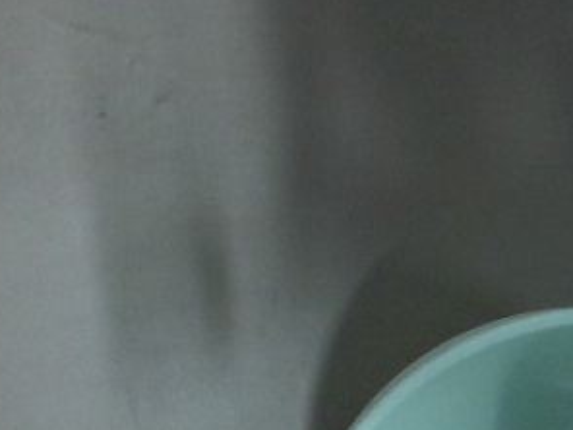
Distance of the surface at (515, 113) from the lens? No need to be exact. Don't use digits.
Two hundred thirty-five millimetres.
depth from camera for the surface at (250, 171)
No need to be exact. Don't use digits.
Two hundred thirty-six millimetres.
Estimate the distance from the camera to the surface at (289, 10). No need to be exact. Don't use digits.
Two hundred thirty-one millimetres.
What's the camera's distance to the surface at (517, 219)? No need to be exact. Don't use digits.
Two hundred thirty-eight millimetres.
